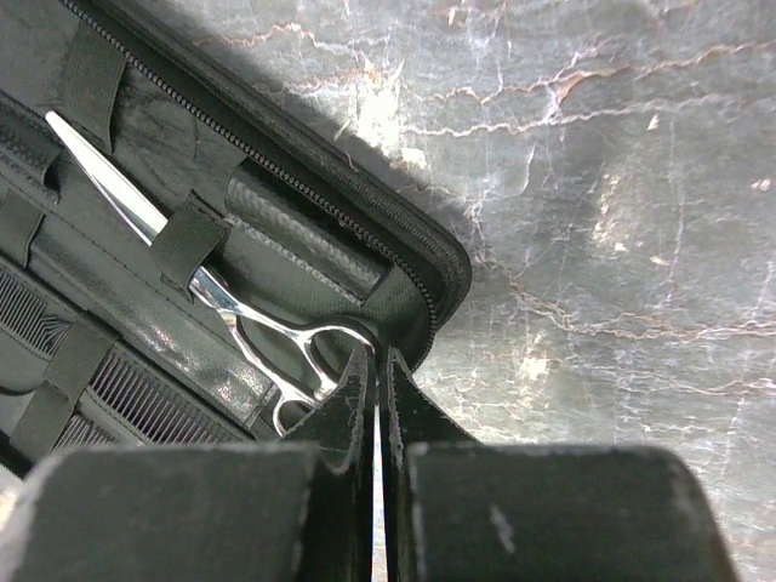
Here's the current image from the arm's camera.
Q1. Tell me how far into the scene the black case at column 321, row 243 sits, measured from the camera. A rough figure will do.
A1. 144 millimetres

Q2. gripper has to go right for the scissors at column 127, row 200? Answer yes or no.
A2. no

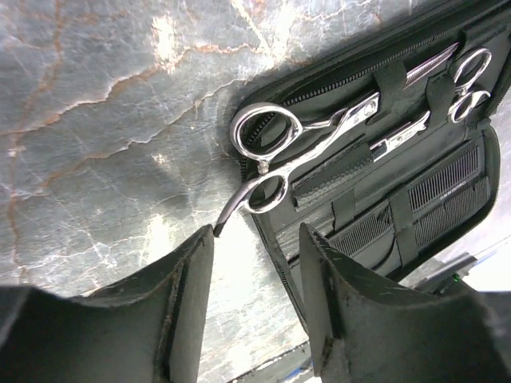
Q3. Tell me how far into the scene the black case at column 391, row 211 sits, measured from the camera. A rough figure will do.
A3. 235 millimetres

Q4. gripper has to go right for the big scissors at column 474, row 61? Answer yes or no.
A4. yes

